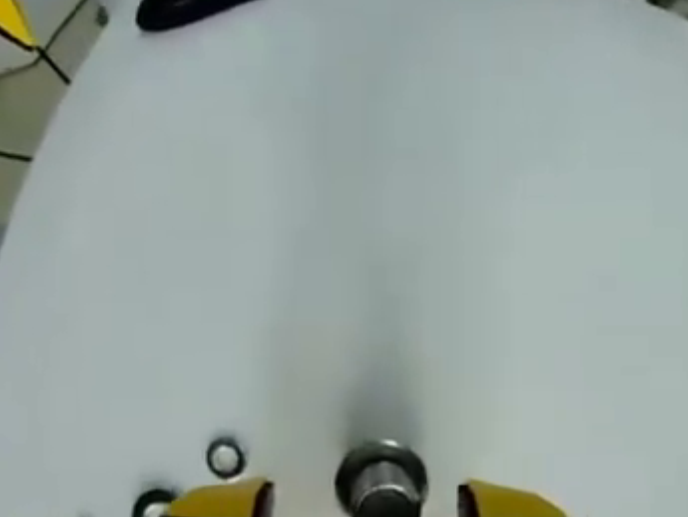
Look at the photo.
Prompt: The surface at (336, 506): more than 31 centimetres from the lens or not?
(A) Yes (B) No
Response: (B) No

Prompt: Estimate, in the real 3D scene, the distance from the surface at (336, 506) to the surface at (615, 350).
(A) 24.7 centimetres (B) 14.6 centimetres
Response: (B) 14.6 centimetres

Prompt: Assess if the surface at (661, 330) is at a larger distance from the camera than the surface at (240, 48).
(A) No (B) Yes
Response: (A) No

